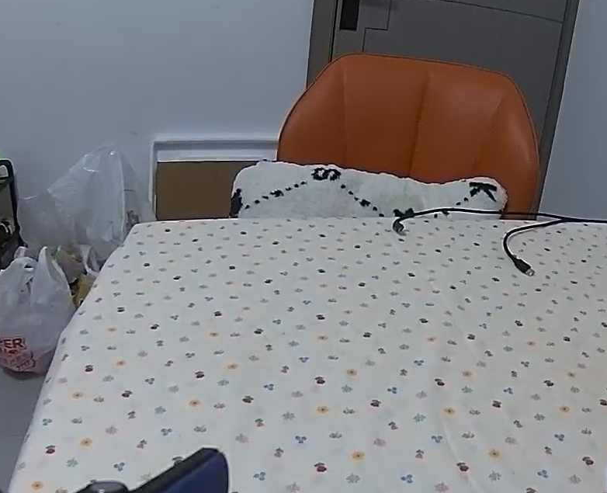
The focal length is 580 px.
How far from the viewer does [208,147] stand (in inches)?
73.57

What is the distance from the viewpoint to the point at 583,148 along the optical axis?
1726 mm

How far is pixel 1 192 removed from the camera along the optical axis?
1.72 metres

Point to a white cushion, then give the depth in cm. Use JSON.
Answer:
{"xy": [366, 189], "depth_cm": 99.8}

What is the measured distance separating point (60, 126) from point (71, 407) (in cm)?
164.8

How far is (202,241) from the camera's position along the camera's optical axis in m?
0.63

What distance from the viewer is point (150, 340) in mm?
456

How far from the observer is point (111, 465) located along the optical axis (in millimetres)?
329

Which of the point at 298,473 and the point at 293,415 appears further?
the point at 293,415

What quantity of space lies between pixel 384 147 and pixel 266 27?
0.87 metres

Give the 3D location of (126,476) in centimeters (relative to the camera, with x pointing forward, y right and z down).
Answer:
(32.2, -11.3, 13.4)

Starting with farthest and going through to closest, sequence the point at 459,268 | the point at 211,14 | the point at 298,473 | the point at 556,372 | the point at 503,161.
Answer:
the point at 211,14 → the point at 503,161 → the point at 459,268 → the point at 556,372 → the point at 298,473

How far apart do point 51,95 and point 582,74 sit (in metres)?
1.76

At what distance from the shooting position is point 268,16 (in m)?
1.73

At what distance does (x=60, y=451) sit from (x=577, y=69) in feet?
6.36

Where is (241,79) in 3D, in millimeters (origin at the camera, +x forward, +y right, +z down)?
(1805, -211, -534)

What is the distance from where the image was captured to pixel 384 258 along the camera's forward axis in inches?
23.80

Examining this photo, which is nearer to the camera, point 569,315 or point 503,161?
point 569,315

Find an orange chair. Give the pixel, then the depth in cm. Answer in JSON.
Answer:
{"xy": [413, 130], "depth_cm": 108.3}
